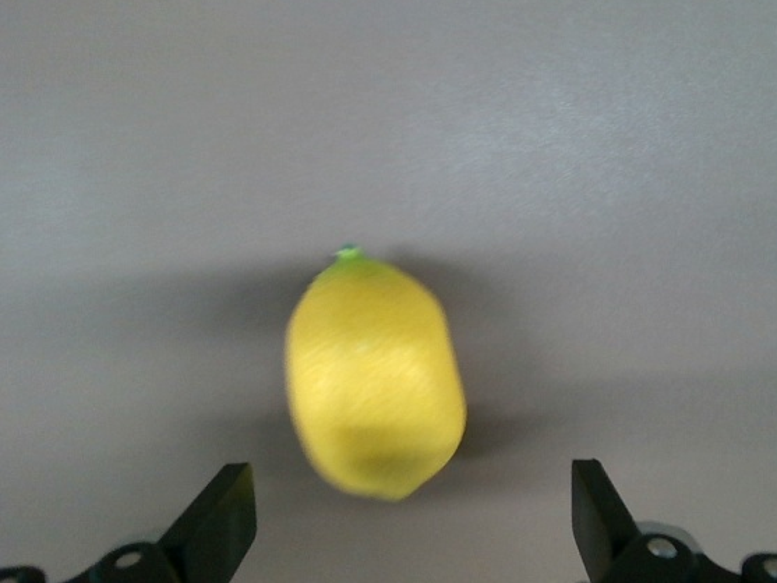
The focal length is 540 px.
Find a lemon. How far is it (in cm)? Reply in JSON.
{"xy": [377, 396], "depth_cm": 17.9}
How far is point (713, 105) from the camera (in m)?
0.21
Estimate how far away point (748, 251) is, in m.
0.22
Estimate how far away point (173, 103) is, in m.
0.21
